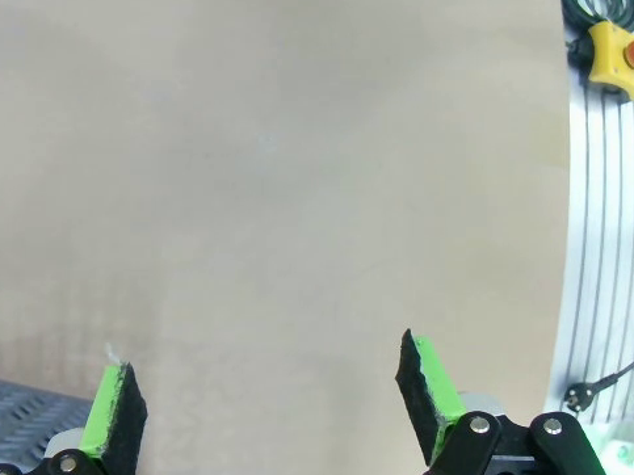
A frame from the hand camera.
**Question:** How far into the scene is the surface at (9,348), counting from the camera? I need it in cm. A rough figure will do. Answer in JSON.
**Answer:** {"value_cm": 28}

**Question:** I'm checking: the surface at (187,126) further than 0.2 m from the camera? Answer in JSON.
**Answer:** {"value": true}

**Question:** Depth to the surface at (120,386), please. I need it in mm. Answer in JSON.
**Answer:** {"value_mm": 110}

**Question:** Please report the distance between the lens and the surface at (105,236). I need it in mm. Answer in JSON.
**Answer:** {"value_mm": 292}

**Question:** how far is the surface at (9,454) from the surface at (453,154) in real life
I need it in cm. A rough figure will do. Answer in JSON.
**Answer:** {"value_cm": 33}

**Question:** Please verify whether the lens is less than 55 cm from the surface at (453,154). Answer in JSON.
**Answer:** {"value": true}

